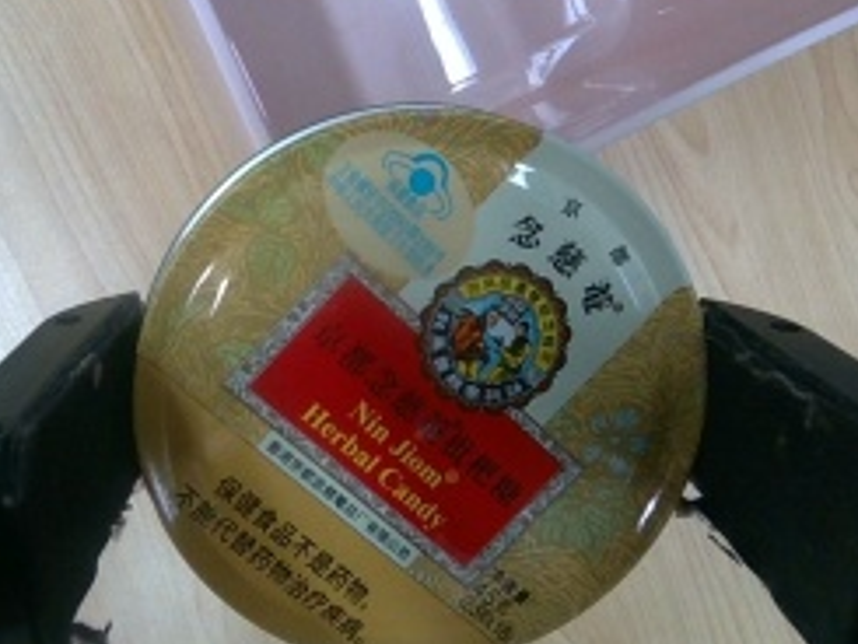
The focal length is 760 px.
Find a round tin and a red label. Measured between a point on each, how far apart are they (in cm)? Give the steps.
Round tin: at (421, 372), depth ≈ 8.4 cm
Red label: at (446, 460), depth ≈ 8.6 cm
Gap in the image plane ≈ 1.0 cm
Depth gap = 8.6 - 8.4 = 0.2 cm
Straight-line distance = √(gap in the image plane² + depth gap²) = √(1.0² + 0.2²) = 1.0 cm
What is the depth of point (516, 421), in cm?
8.5
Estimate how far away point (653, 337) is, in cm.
8.5
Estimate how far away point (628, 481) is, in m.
0.087
